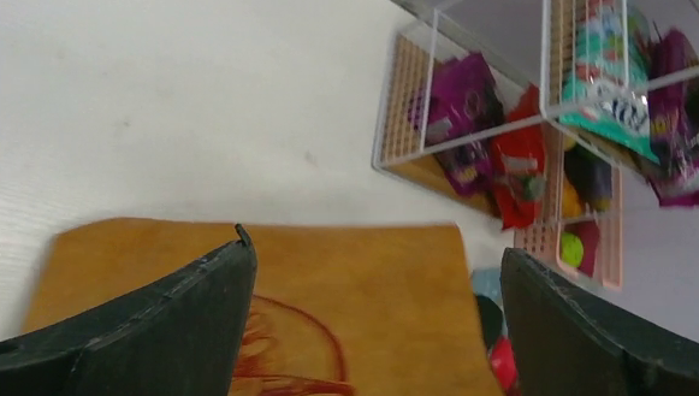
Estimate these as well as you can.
Taking depth into account, the spot at [658, 122] and the spot at [514, 23] are twenty-eight centimetres apart.
The z-distance from the camera to the spot at [514, 23] is seventy centimetres.
Judging by eye, the spot at [658, 122] is fifty centimetres from the camera.
The spot at [461, 125] sits sixty-five centimetres from the camera.
The distance between the lens and the spot at [177, 129] is fifty centimetres.
The spot at [670, 195] has a depth from the camera of fifty-four centimetres.
The spot at [670, 195] lies at a distance from the spot at [367, 51] of about forty centimetres.
